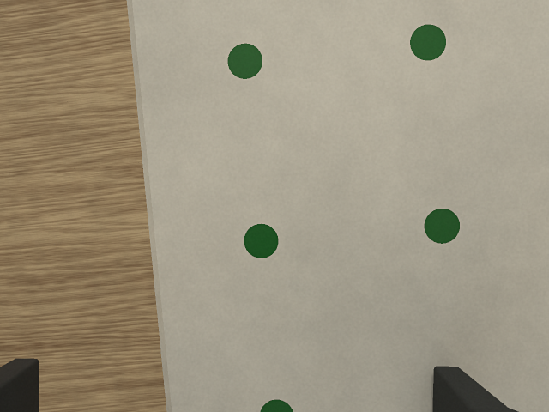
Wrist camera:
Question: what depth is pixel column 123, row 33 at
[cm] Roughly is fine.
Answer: 102 centimetres

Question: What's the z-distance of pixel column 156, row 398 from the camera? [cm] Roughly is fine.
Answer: 105 centimetres

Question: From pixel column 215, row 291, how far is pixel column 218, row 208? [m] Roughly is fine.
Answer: 0.02 metres

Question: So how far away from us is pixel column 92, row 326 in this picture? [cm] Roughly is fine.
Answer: 105 centimetres

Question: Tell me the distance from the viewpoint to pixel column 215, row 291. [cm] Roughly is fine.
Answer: 11 centimetres

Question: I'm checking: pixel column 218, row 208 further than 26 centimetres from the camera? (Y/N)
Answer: N

